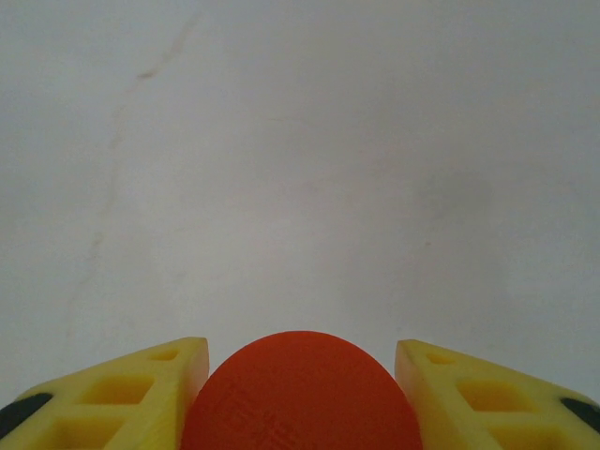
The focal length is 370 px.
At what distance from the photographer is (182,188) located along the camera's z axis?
0.19m

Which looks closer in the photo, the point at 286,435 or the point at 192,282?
the point at 286,435

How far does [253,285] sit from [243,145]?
66 millimetres

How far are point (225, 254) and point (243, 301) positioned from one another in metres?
0.02

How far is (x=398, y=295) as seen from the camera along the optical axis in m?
0.15

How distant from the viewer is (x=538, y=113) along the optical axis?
0.13m

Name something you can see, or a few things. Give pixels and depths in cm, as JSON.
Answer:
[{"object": "rounded orange cap", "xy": [300, 404], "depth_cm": 7.1}]

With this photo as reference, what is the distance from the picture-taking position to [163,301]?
0.643ft

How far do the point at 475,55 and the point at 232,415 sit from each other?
14.3 cm

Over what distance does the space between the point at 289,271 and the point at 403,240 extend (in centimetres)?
5.3

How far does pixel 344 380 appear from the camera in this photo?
0.239 feet

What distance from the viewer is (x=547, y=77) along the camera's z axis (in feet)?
0.42

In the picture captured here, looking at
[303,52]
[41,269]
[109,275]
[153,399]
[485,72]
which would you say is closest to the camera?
[153,399]

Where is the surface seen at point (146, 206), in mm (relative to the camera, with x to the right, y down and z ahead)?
(-81, -10, 196)

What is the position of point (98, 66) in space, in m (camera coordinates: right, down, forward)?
(-0.110, -0.088, 0.202)

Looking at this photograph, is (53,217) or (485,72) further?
(53,217)

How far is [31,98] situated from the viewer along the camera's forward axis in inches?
8.77

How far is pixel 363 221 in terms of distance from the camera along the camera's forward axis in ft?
0.51
